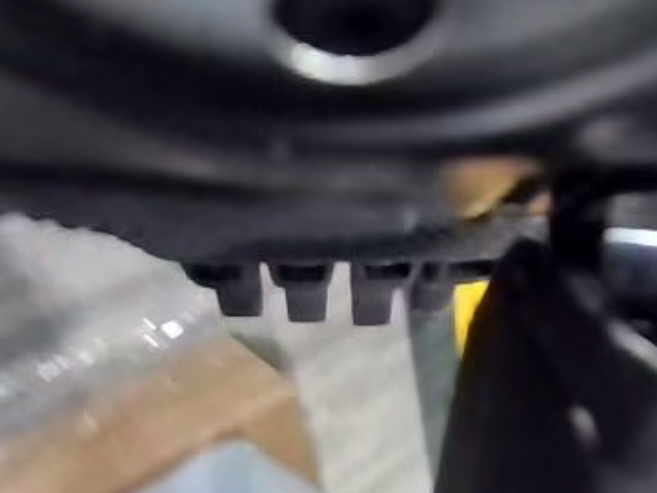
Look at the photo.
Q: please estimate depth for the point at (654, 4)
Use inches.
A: 1.8 inches
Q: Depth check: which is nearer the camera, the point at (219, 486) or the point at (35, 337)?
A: the point at (219, 486)
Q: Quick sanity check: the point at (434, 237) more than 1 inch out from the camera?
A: yes
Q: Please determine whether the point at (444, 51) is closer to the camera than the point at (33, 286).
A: yes
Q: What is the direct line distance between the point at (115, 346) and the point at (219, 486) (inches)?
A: 11.5 inches
